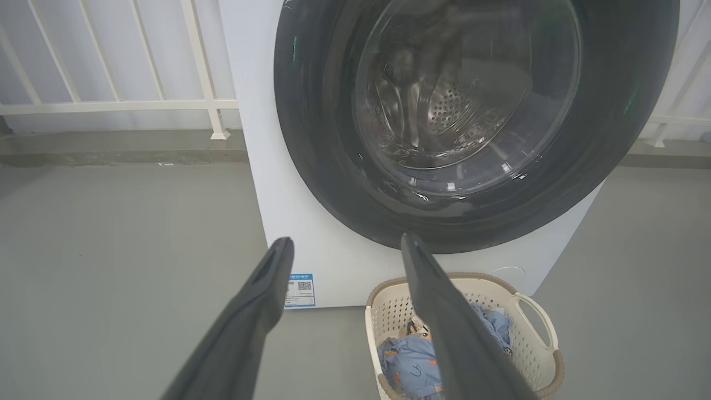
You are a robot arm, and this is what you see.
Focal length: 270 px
camera depth of the spot at pixel (x=100, y=276) (millimetres) = 665
the spot at pixel (x=190, y=255) distance to camera (millimetres) = 733
depth to the spot at pixel (x=635, y=49) (millimetres) = 302
the spot at pixel (x=295, y=115) range from camera (millimetres) = 332
